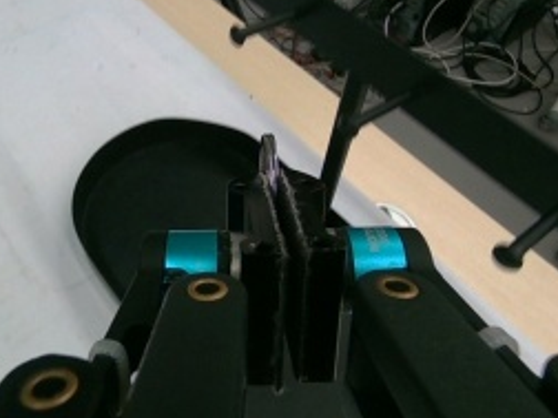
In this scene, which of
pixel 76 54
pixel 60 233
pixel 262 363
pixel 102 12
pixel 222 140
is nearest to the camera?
pixel 262 363

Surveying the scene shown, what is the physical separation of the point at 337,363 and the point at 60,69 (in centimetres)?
43.7

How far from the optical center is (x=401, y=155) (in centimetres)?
44.5

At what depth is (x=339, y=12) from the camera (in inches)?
8.14

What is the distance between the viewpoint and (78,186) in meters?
0.331

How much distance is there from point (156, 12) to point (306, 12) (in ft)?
1.148

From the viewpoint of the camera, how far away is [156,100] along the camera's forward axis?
0.423 metres

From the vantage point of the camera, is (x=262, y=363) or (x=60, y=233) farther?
(x=60, y=233)

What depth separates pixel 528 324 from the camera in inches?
14.20

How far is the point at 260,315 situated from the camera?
8.5 centimetres

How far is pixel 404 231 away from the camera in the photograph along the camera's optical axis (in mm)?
91

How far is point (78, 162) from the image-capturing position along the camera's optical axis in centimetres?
37.4

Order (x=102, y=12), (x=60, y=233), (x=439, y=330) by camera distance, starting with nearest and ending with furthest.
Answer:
1. (x=439, y=330)
2. (x=60, y=233)
3. (x=102, y=12)

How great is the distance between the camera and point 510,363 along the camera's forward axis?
69mm

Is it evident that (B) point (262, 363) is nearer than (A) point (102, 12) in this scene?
Yes

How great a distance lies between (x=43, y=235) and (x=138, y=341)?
0.988ft

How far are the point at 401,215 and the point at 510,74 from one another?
1.384 meters

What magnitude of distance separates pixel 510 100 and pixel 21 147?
147.7 cm

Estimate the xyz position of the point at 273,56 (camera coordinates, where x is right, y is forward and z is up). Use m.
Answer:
(-0.007, 0.484, 0.154)

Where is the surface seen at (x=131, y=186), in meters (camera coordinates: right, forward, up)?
(-0.116, 0.366, 0.017)

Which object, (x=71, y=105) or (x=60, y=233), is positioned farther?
(x=71, y=105)

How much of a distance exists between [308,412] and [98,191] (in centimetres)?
21.5

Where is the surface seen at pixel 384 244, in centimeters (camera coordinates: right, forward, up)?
(1.8, 8.9, -0.6)
